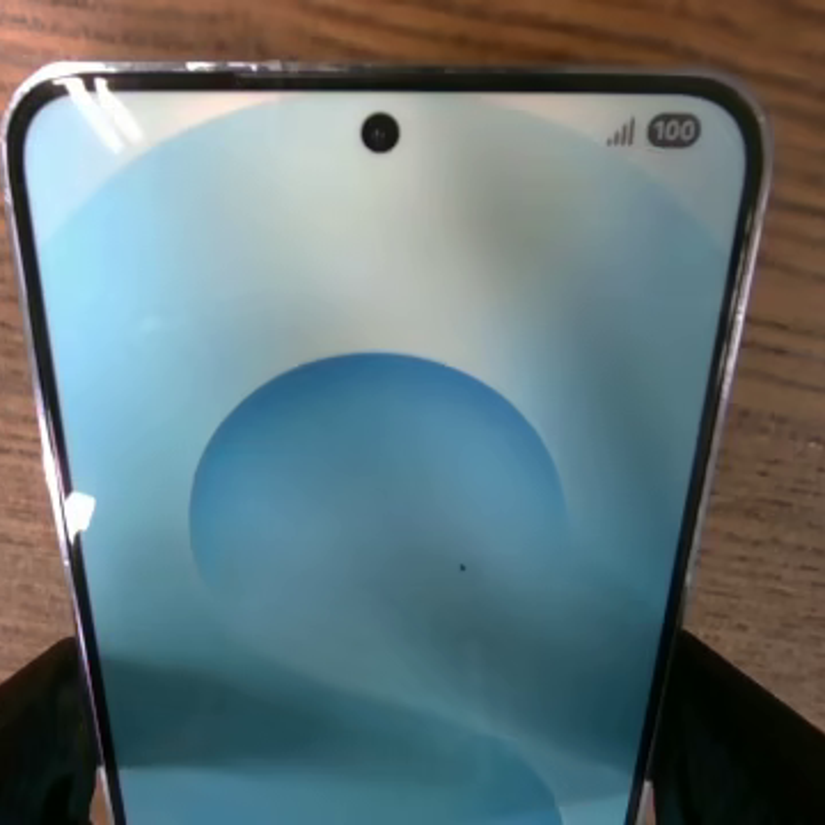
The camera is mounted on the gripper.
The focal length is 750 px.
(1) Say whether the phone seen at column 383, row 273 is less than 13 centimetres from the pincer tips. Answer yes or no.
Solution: Yes.
